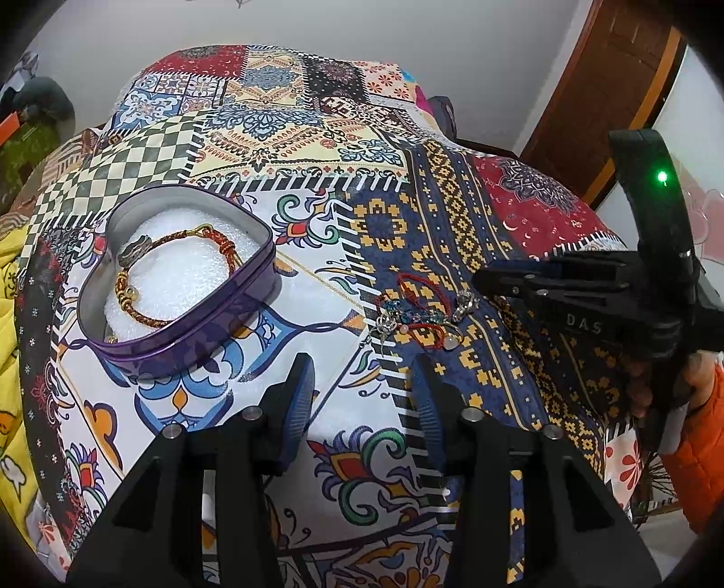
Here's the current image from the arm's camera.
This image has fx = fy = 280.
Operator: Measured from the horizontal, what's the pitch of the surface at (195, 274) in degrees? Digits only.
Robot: 4
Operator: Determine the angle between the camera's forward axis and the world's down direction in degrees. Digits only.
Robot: 37
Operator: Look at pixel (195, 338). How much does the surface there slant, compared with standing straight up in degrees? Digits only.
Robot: 7
